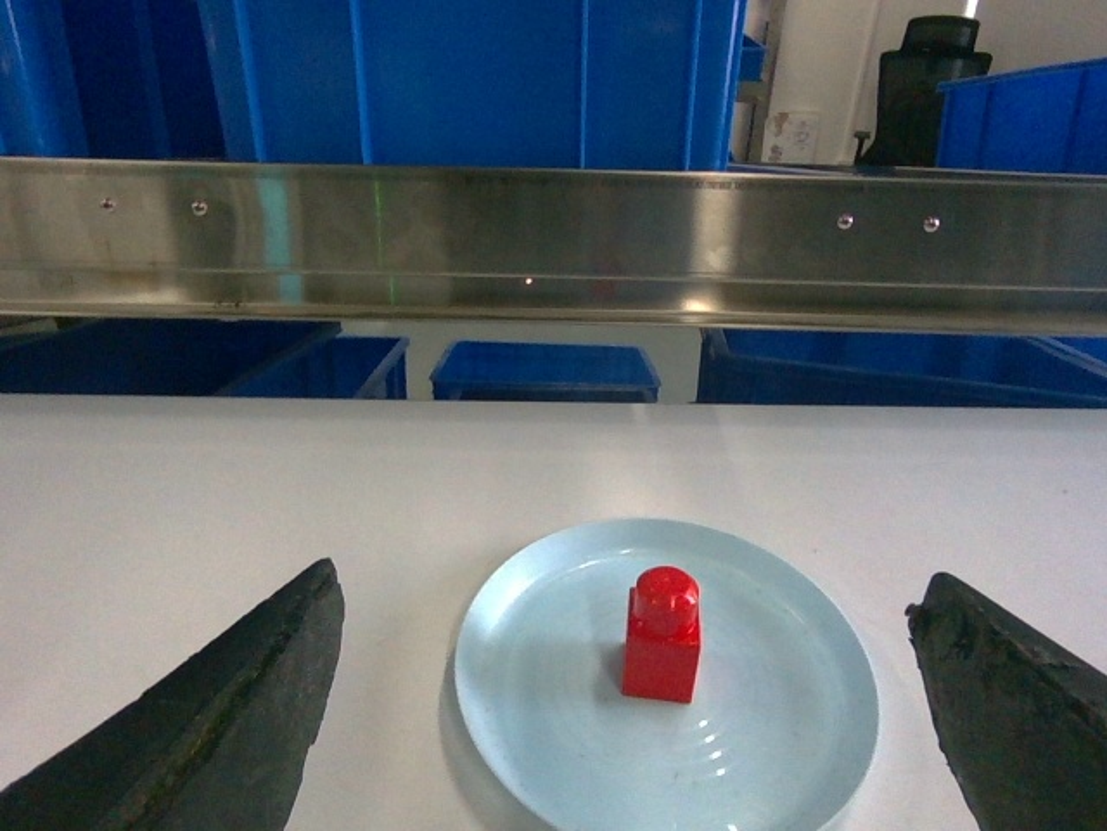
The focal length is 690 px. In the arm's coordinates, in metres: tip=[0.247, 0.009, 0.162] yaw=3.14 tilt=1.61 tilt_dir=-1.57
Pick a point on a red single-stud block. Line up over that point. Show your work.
Red single-stud block: pixel (661, 636)
Spot straight below the gripper: below the picture
Gap right in the picture ≈ 0.032 m
Gap up in the picture ≈ 0.137 m
Picture right, in the arm's axes = (cos(yaw), sin(yaw)) = (cos(3.14), sin(3.14)) = (-1.000, 0.002)
Picture up, in the arm's axes = (-sin(yaw), cos(yaw)) = (-0.002, -1.000)
Move = gap right · picture right + gap up · picture up = 0.032 · (-1.000, 0.002) + 0.137 · (-0.002, -1.000) = (-0.032, -0.137) m
Target = tip + move = (0.247, 0.009) + (-0.032, -0.137) = (0.215, -0.128) m
Length of the move = √((-0.032)² + (-0.137)²) = 0.141 m
Lined up before moving (within 0.02 m)? 0.141 ≥ 0.02, so no
